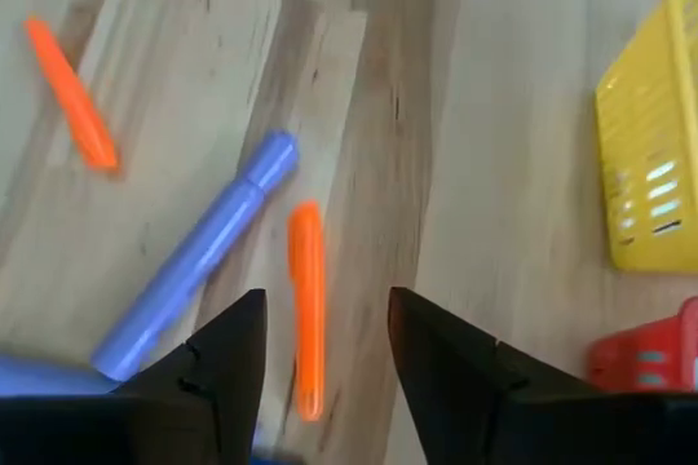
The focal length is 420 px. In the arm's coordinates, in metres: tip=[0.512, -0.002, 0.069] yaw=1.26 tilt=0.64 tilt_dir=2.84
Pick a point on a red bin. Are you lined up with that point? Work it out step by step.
Red bin: at (641, 359)
Spot straight below the gripper: (320, 319)
Error right in the picture: about 0.107 m
Error up in the picture: about -0.015 m
Picture right, in the arm's axes = (cos(yaw), sin(yaw)) = (cos(1.26), sin(1.26)) = (0.306, 0.952)
Picture up, in the arm's axes = (-sin(yaw), cos(yaw)) = (-0.952, 0.306)
Move = error right * picture right + error up * picture up = 0.107 * (0.306, 0.952) + (-0.015) * (-0.952, 0.306) = (0.047, 0.097) m
New position = tip + move = (0.512, -0.002) + (0.047, 0.097) = (0.559, 0.095) m
Distance to move = sqrt(0.047^2 + 0.097^2) = 0.108 m
Lined up (within 0.02 m)? 0.108 >= 0.02, so no
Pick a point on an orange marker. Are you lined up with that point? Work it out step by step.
Orange marker: at (305, 246)
Spot straight below the gripper: (320, 319)
Error right in the picture: about -0.006 m
Error up in the picture: about 0.029 m
Picture right, in the arm's axes = (cos(yaw), sin(yaw)) = (cos(1.26), sin(1.26)) = (0.306, 0.952)
Picture up, in the arm's axes = (-sin(yaw), cos(yaw)) = (-0.952, 0.306)
Move = error right * picture right + error up * picture up = -0.006 * (0.306, 0.952) + 0.029 * (-0.952, 0.306) = (-0.029, 0.003) m
New position = tip + move = (0.512, -0.002) + (-0.029, 0.003) = (0.483, 0.001) m
Distance to move = sqrt((-0.029)^2 + 0.003^2) = 0.029 m
Lined up (within 0.02 m)? 0.029 >= 0.02, so no
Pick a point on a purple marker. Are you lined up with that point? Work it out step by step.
Purple marker: at (159, 305)
Spot straight below the gripper: (320, 319)
Error right in the picture: about -0.064 m
Error up in the picture: about 0.005 m
Picture right, in the arm's axes = (cos(yaw), sin(yaw)) = (cos(1.26), sin(1.26)) = (0.306, 0.952)
Picture up, in the arm's axes = (-sin(yaw), cos(yaw)) = (-0.952, 0.306)
Move = error right * picture right + error up * picture up = -0.064 * (0.306, 0.952) + 0.005 * (-0.952, 0.306) = (-0.024, -0.059) m
New position = tip + move = (0.512, -0.002) + (-0.024, -0.059) = (0.488, -0.061) m
Distance to move = sqrt((-0.024)^2 + (-0.059)^2) = 0.064 m
Lined up (within 0.02 m)? 0.064 >= 0.02, so no
